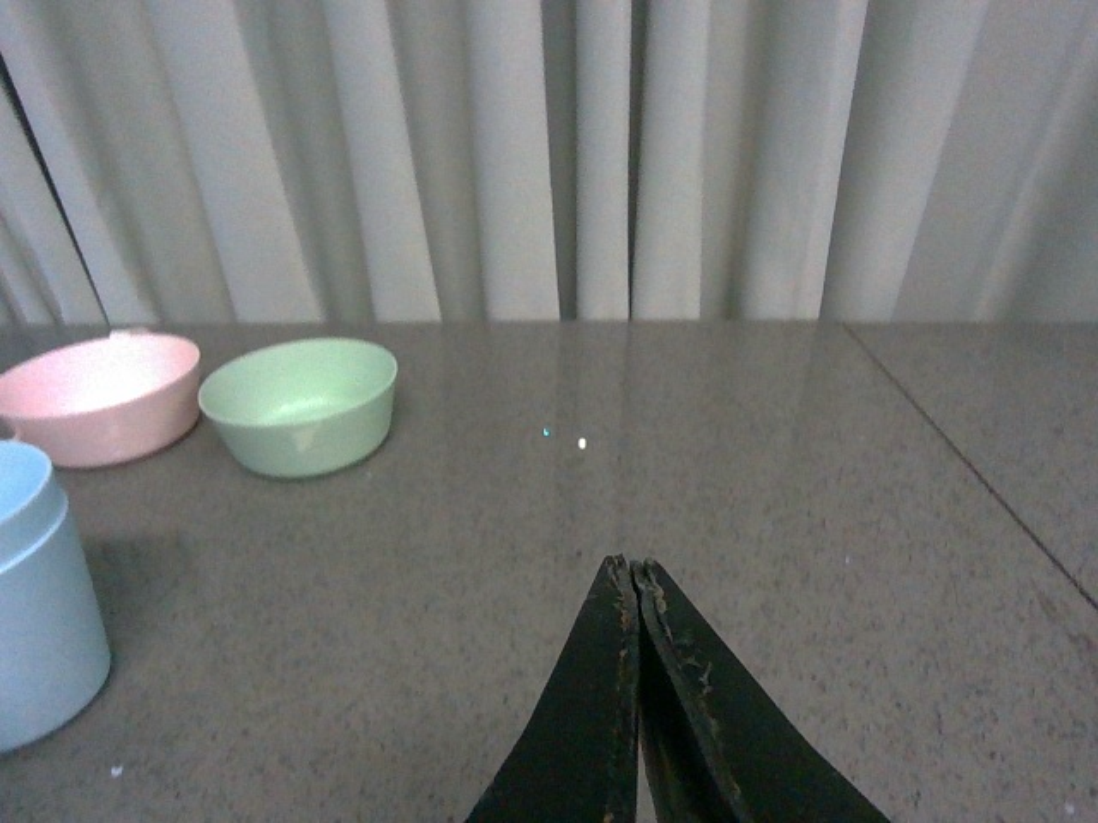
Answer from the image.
Prompt: Taking min over x of the image's centre point and the pink bowl at (134, 381), which would be picked, the object or the centre?
Response: the object

Prompt: Should a centred tool travel towards or away from the right side of the frame to grab the pink bowl at (134, 381)?
Response: away from

Prompt: In a top-bottom mirrored copy of this photo, which side shows the green bowl at (265, 407), right or left?
Response: left

